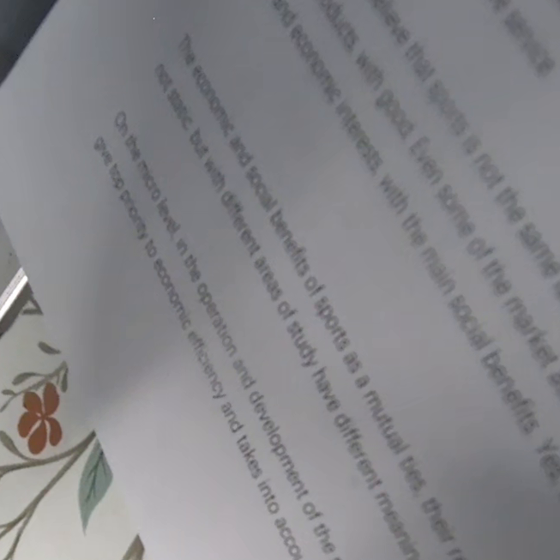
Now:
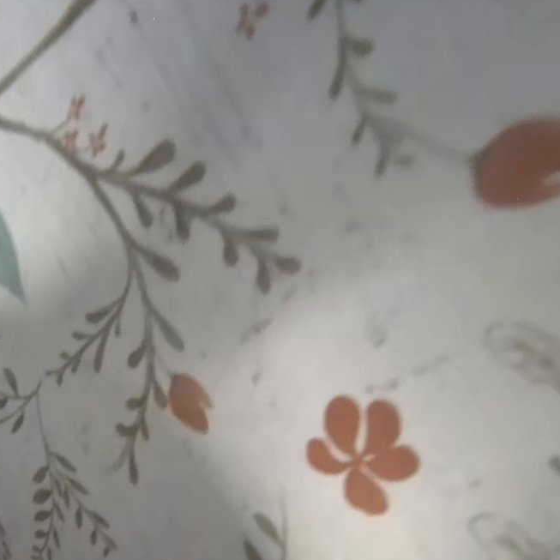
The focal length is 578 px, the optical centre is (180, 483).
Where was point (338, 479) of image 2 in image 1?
out of view
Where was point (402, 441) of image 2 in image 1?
out of view
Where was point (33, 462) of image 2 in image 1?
out of view
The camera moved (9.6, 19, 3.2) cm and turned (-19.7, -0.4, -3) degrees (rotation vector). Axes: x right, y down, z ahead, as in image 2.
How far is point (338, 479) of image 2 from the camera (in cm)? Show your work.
In image 1: out of view, so can't triangulate
Depth by eye ≈ 9.2 cm
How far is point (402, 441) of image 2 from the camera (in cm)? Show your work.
In image 1: out of view, so can't triangulate
Depth by eye ≈ 8.4 cm
